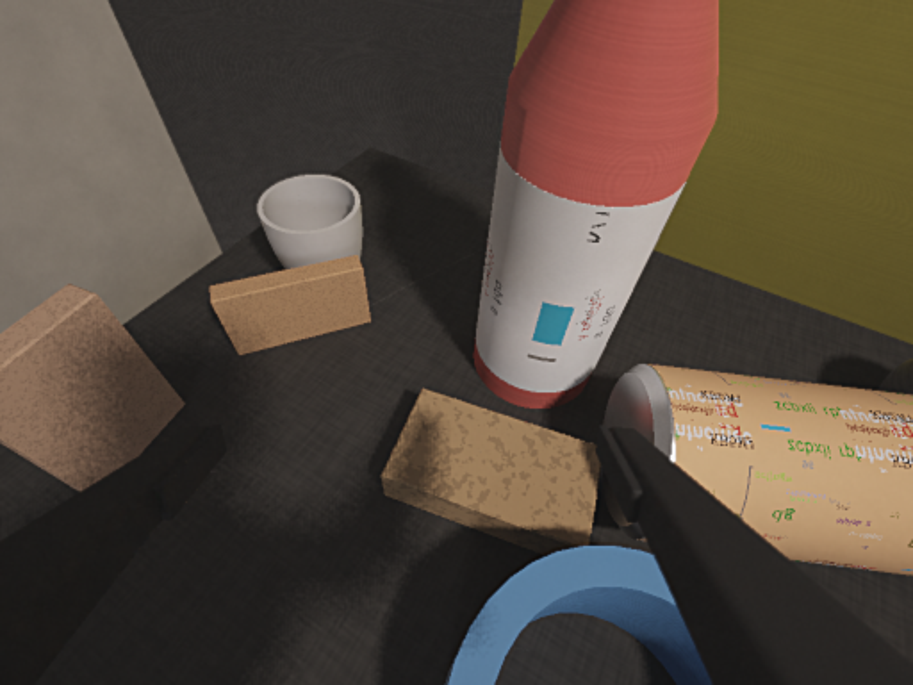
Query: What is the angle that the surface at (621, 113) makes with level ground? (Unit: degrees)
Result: 65
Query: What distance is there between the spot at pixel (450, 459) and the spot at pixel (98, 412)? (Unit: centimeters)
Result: 14
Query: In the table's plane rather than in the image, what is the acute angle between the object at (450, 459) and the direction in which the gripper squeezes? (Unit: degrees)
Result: 19
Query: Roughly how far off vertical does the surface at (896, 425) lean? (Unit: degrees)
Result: 85
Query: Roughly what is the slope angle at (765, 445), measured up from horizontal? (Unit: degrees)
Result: 17
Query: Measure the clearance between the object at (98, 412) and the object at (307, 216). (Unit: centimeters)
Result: 8
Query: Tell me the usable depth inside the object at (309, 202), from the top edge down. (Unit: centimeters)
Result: 5
